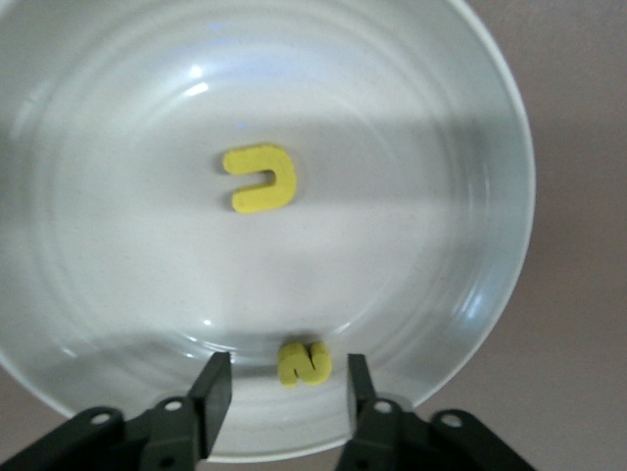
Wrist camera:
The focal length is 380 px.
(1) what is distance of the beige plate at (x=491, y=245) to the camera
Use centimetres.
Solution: Roughly 15.1 cm.
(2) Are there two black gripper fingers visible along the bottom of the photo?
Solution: Yes, two black gripper fingers reach in from the bottom edge.
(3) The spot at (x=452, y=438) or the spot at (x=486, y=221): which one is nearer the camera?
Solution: The spot at (x=452, y=438).
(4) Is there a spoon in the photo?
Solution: No, there is no spoon in view.
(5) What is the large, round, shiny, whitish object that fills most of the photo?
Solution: It is a bowl or a similar round dish.
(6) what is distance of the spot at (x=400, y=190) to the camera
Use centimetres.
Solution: Roughly 15.0 cm.
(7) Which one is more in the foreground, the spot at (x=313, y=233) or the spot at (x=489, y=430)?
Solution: The spot at (x=489, y=430).
